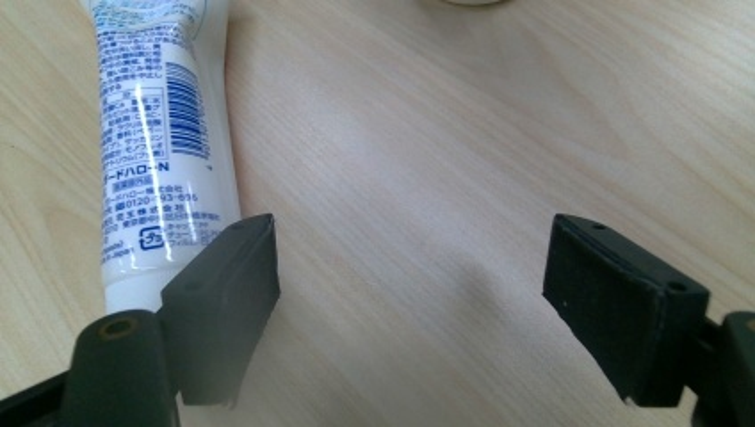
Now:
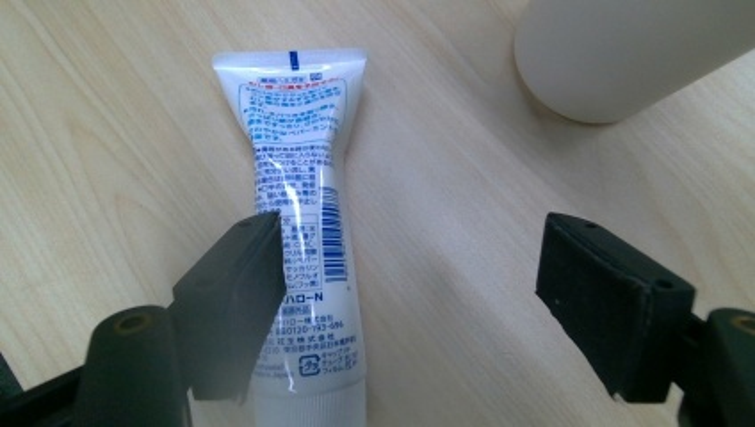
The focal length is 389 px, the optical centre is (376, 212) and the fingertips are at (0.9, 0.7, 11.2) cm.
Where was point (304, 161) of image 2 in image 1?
[149, 39]
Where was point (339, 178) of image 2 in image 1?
[206, 70]
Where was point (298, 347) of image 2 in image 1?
[138, 220]
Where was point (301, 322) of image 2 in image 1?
[142, 193]
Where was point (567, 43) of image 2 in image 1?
out of view
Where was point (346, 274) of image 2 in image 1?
[206, 153]
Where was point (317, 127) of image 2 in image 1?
[168, 12]
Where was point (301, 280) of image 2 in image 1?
[143, 150]
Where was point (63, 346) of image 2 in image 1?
out of view
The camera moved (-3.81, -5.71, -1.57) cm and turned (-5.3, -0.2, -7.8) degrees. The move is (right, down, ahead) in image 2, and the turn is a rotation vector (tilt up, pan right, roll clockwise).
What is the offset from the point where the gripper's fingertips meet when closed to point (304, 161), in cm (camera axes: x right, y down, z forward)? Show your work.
Same point in image 1: (149, 39)
Lens distortion: small
Without the rotation = (149, 39) rotated by (5.3, 0.2, 7.8) degrees = (169, -37)
Disparity in y = -37 − 161 = -198 px
Pixels from centre = -37 − 212 = -249 px
Depth = (focal length × move down − pixels from centre × move ahead) ÷ disparity = (389 × (-5.71) − (-249) × (-1.57)) ÷ (-198) = (-2221.19 − 390.93) ÷ (-198) = -2612.12 ÷ (-198) = 13.2 cm
Right of the camera = (x − centre x) × depth ÷ focal length = (304 − 376) × 13.2 ÷ 389 = -2.4 cm
Down from the camera = (y − centre y) × depth ÷ focal length = (161 − 212) × 13.2 ÷ 389 = -1.7 cm
Offset = (right, down, depth) − fingertips = (-2.4, -1.7, 13.2) − (0.9, 0.7, 11.2) = (-3.3, -2.4, 2.0) cm
Between the fingers? no
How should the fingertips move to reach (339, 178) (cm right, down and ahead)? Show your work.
Same point in image 1: (206, 70)
Lens distortion: small
Without the rotation = (206, 70) rotated by (5.3, 0.2, 7.8) degrees = (225, 5)
Disparity in y = 5 − 178 = -173 px
Pixels from centre = 5 − 212 = -207 px
Depth = (focal length × move down − pixels from centre × move ahead) ÷ disparity = (389 × (-5.71) − (-207) × (-1.57)) ÷ (-173) = (-2221.19 − 324.99) ÷ (-173) = -2546.18 ÷ (-173) = 14.7 cm
Right of the camera = (x − centre x) × depth ÷ focal length = (339 − 376) × 14.7 ÷ 389 = -1.4 cm
Down from the camera = (y − centre y) × depth ÷ focal length = (178 − 212) × 14.7 ÷ 389 = -1.3 cm
Offset = (right, down, depth) − fingertips = (-1.4, -1.3, 14.7) − (0.9, 0.7, 11.2) = (-2.3, -2.0, 3.5) cm
Between the fingers? no
